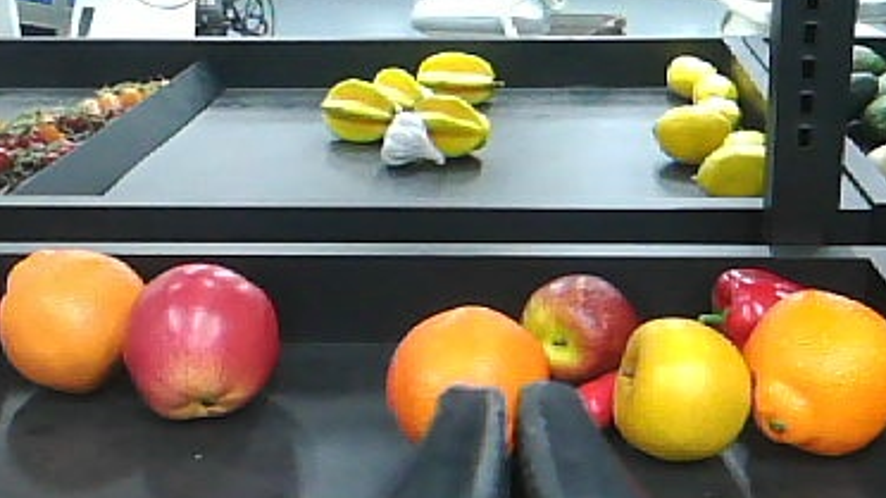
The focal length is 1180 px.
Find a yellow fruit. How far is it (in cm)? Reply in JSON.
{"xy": [689, 132], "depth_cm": 126.6}
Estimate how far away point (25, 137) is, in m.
1.34
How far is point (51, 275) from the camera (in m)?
0.78
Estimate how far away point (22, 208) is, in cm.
96.7
